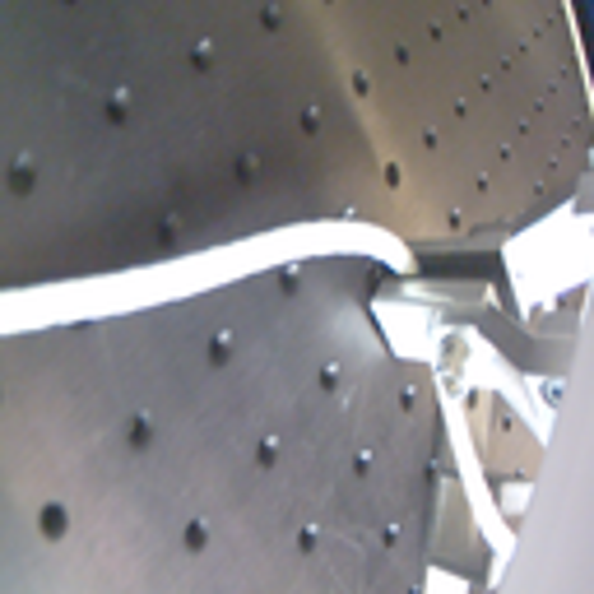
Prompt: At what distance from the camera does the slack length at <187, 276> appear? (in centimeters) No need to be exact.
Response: 10

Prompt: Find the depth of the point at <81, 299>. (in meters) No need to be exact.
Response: 0.09

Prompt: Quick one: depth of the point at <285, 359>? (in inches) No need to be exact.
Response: 5

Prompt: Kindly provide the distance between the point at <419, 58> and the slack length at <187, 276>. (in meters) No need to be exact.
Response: 0.11

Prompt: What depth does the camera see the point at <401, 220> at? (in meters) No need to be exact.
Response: 0.16

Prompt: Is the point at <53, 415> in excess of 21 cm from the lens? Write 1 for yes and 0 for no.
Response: 0

